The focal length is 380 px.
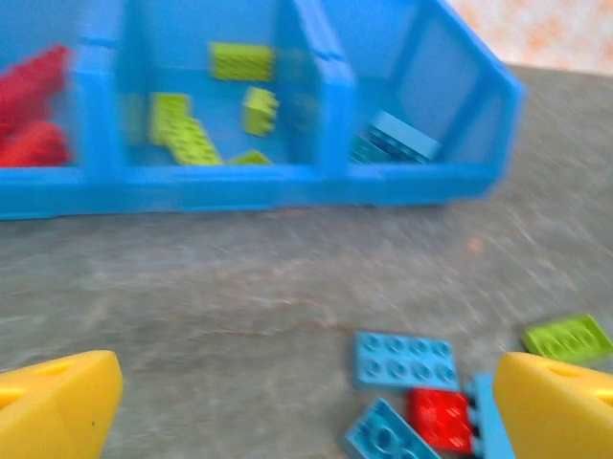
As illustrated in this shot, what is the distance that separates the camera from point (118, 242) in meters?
0.28

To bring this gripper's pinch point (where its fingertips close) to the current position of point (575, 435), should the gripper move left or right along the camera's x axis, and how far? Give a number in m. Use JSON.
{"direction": "right", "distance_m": 0.048}

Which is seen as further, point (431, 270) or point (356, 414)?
point (431, 270)

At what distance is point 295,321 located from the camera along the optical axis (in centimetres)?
26.4

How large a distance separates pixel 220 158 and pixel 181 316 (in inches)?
6.03

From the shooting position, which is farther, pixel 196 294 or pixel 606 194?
pixel 606 194

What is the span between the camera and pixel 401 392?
242 millimetres

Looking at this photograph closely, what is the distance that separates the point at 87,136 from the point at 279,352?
7.13 inches

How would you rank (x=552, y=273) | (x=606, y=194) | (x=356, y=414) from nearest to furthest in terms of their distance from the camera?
1. (x=356, y=414)
2. (x=552, y=273)
3. (x=606, y=194)

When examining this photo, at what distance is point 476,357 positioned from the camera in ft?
0.89

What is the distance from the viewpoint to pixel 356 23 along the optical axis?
414mm

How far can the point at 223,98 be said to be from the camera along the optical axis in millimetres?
399

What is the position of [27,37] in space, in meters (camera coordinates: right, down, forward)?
(-0.268, -0.188, 0.364)

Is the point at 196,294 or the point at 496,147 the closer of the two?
the point at 196,294

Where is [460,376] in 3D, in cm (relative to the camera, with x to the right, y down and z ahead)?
(11.0, 10.1, 25.9)

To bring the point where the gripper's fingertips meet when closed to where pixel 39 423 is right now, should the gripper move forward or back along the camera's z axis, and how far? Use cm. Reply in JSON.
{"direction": "back", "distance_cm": 2.7}

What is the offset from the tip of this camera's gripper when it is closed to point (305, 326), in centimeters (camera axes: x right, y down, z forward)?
(0.1, 3.3, 17.0)

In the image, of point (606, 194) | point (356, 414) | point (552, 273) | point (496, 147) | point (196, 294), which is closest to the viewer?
point (356, 414)

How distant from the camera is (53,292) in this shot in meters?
0.25

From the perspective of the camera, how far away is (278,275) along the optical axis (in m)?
0.28

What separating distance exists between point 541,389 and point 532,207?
0.36 metres

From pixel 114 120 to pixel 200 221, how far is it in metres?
0.10

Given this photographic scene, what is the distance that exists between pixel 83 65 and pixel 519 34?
0.61 meters

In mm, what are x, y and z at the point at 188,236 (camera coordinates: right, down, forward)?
(-88, 5, 292)

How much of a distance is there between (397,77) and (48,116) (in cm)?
37.4

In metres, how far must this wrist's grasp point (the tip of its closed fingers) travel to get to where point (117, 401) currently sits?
0.05

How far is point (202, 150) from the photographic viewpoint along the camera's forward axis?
1.054ft
